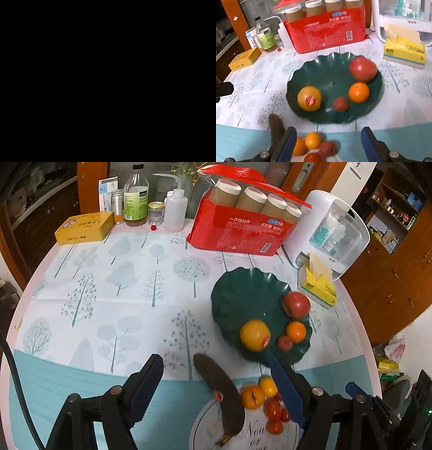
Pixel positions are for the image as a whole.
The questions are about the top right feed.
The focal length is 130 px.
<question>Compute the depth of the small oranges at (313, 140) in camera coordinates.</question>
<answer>8.7 in.</answer>
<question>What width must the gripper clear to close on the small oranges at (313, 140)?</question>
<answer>1.2 in.</answer>
